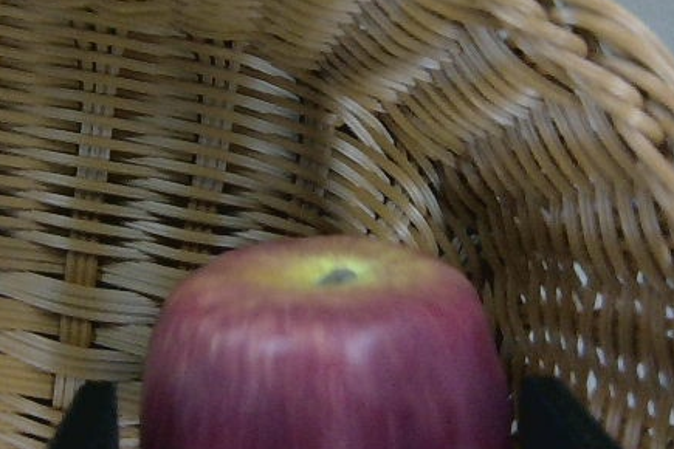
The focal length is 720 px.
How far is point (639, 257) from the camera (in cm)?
15.2
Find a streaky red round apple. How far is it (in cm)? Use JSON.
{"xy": [326, 378], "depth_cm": 12.7}
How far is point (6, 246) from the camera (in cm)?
19.5
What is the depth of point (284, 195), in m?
0.198
